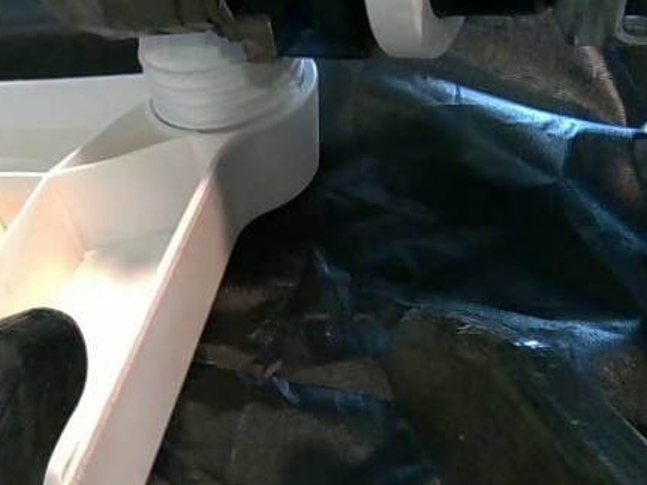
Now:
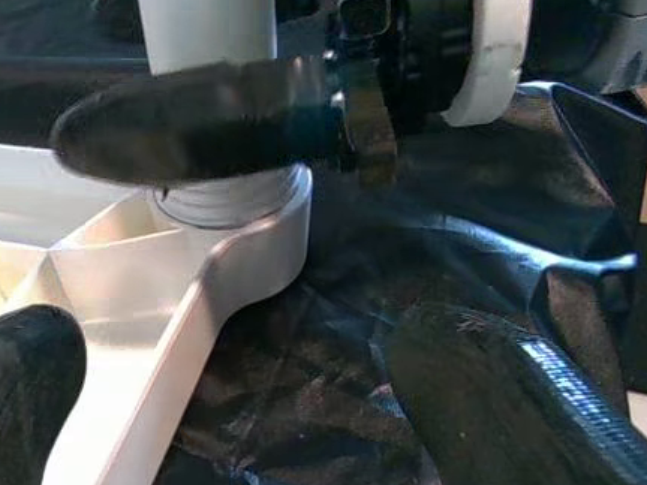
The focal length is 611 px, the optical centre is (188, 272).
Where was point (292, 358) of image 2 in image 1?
[315, 260]
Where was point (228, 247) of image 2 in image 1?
[233, 150]
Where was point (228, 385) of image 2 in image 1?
[250, 293]
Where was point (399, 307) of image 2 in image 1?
[421, 194]
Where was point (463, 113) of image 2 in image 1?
moved
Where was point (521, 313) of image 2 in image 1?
[556, 183]
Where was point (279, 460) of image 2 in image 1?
[308, 362]
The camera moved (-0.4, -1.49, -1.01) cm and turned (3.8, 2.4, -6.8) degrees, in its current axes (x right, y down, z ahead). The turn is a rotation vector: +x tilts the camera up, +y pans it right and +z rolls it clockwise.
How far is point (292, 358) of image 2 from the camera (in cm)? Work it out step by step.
In image 1: (315, 260)
Lens distortion: small
With the camera's turn undone = (315, 260) rotated by (-3.8, -2.4, 6.8) degrees = (287, 314)
Shift in y = 314 − 358 = -44 px
Pixels from centre = 314 − 272 = 42 px
Depth = (focal length × move down − pixels from centre × move ahead) ÷ shift = (611 × (-1.49) − 42 × (-1.01)) ÷ (-44) = (-910.39 − (-42.42)) ÷ (-44) = -867.97 ÷ (-44) = 19.7 cm
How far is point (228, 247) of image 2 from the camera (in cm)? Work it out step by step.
In image 1: (233, 150)
Lens distortion: small
With the camera's turn undone = (233, 150) rotated by (-3.8, -2.4, 6.8) degrees = (219, 196)
Shift in y = 196 − 247 = -51 px
Pixels from centre = 196 − 272 = -76 px
Depth = (focal length × move down − pixels from centre × move ahead) ÷ shift = (611 × (-1.49) − (-76) × (-1.01)) ÷ (-51) = (-910.39 − 76.76) ÷ (-51) = -987.15 ÷ (-51) = 19.4 cm
